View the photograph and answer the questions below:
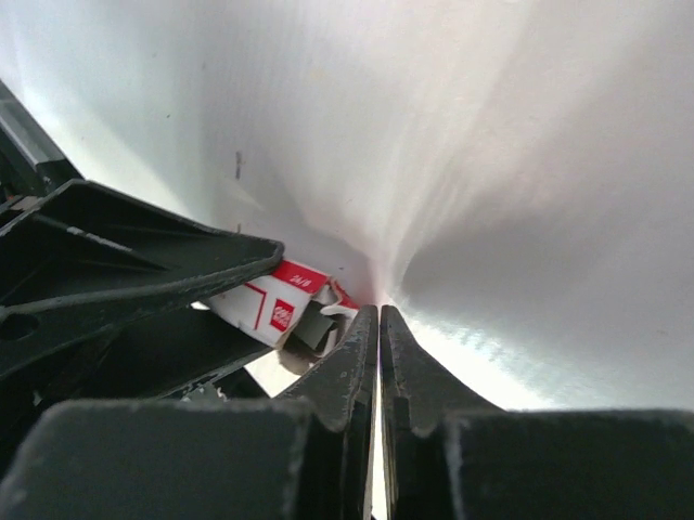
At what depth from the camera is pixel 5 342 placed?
13.1 cm

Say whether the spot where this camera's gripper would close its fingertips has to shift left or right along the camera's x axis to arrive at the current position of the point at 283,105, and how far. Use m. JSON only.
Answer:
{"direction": "left", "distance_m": 0.032}

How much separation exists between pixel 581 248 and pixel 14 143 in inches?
16.74

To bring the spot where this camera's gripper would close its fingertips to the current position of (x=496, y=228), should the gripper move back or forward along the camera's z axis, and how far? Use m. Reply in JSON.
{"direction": "back", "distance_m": 0.028}

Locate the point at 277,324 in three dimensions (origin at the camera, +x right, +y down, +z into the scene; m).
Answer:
(-0.024, 0.022, 0.163)

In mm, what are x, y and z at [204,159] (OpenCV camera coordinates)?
(-62, -44, 209)

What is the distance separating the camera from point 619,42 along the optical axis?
0.287ft

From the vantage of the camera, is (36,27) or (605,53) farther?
(36,27)

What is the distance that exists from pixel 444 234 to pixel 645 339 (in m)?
0.058

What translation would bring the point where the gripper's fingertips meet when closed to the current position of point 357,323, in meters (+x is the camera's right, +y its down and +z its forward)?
(-0.007, -0.001, -0.029)

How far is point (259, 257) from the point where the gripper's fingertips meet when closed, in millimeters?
48

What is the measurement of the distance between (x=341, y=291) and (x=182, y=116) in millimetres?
110

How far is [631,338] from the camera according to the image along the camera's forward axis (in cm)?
10.5

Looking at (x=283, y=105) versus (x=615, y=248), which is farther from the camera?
(x=283, y=105)

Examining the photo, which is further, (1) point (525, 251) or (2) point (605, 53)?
(1) point (525, 251)

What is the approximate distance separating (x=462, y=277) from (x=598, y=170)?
0.160ft

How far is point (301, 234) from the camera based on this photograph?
179 millimetres

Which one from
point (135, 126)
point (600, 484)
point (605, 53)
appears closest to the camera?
point (600, 484)

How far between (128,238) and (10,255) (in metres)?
0.035

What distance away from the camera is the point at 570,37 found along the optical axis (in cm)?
9.3

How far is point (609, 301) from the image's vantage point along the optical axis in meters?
0.106

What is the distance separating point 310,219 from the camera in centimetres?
17.2

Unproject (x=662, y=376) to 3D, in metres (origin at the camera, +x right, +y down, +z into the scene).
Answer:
(0.074, 0.027, 0.103)

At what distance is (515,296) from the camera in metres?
0.124

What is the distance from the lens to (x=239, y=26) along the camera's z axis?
0.164 metres

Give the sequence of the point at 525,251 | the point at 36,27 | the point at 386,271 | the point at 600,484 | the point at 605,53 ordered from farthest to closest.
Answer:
the point at 36,27 → the point at 386,271 → the point at 525,251 → the point at 605,53 → the point at 600,484

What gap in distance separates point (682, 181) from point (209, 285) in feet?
0.444
